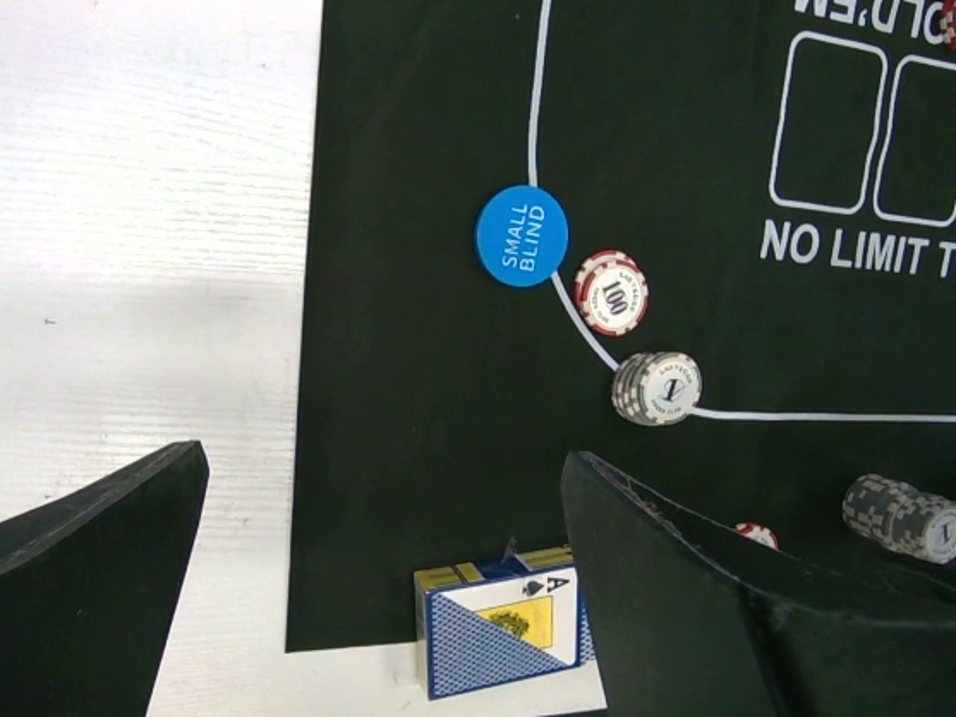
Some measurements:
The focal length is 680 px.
Q1. Going 3 cm along the direction the fingers point: short of the deck still?
A1. yep

Q2. Want to know: the blue small-blind disc or the grey chip located at column 656, row 388, nearer the gripper tips?
A2. The blue small-blind disc sits closer.

Q3. How far forward along the gripper's pointing direction does the red chip located at column 611, row 290 sit relative to the gripper's fingertips?
A3. About 18.7 cm.

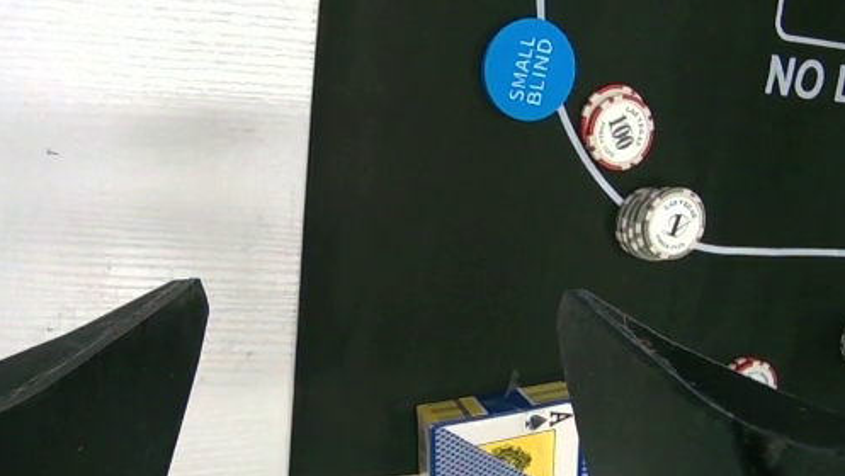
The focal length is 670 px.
Q4. Going 8 cm along the direction the fingers point: short of the blue-backed card deck located at column 514, row 475 still?
A4. nope

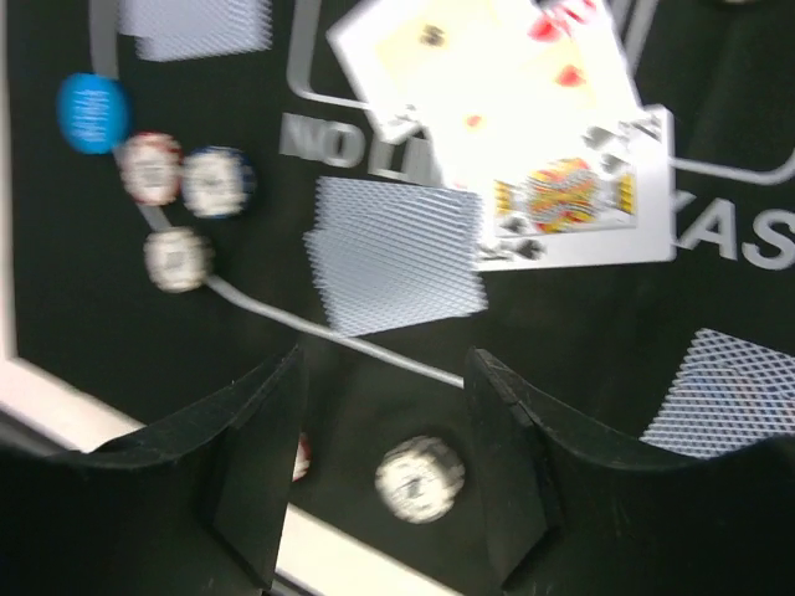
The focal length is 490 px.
Q5. Going 8 cm along the direction the fingers point: short of the blue-backed card still?
A5. yep

